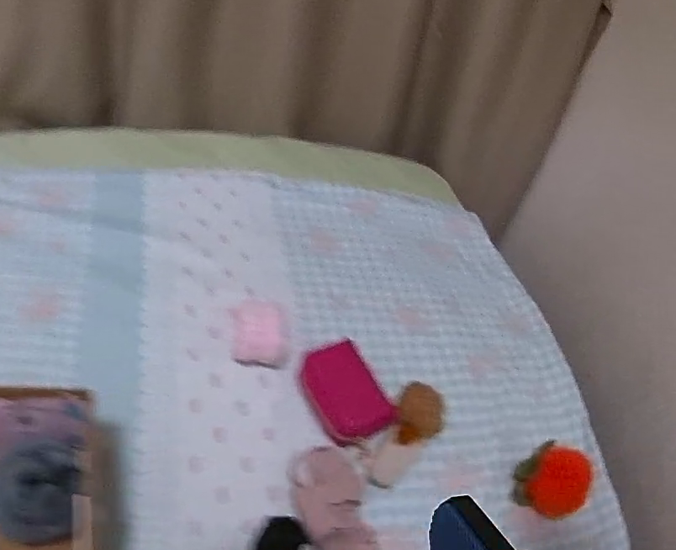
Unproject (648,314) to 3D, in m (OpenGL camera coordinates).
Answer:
(0.471, -0.038, -0.673)

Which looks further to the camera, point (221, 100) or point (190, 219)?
point (221, 100)

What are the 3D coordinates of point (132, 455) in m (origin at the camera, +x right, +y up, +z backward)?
(-0.178, -0.158, -0.409)

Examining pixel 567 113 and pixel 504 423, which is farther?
pixel 567 113

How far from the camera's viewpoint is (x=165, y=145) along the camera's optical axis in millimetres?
782

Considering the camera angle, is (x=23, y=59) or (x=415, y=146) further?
(x=415, y=146)

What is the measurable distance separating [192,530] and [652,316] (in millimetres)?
676

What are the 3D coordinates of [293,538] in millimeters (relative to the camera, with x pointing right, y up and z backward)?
(-29, -214, -384)

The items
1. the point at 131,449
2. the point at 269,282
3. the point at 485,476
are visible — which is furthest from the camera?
the point at 269,282

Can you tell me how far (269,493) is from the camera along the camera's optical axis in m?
0.426

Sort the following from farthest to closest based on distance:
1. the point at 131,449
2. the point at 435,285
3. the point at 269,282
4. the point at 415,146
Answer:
the point at 415,146
the point at 435,285
the point at 269,282
the point at 131,449

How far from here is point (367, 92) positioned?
908 millimetres

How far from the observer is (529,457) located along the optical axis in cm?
54.1

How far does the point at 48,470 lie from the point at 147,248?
325 mm

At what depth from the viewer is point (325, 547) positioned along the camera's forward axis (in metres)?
0.385

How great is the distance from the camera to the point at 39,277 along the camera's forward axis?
20.30 inches

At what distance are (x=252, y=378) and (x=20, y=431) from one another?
23.4 cm

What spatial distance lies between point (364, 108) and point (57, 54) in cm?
54.1

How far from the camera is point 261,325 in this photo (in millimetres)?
548

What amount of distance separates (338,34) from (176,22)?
26.7 centimetres

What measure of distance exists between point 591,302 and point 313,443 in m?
0.562

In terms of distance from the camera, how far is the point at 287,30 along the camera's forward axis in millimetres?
790

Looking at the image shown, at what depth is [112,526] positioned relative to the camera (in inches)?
14.04
